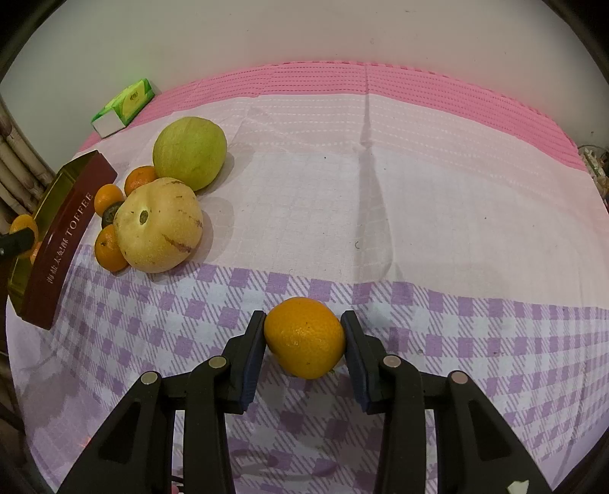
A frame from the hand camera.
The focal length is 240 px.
The orange at pixel 303,333 is roughly 3 centimeters across.
The orange at pixel 303,333 sits 9 centimeters from the camera.
Between the pale tan round fruit at pixel 159,220 and the dark fruit at pixel 109,215, the one that comes first in depth is the pale tan round fruit.
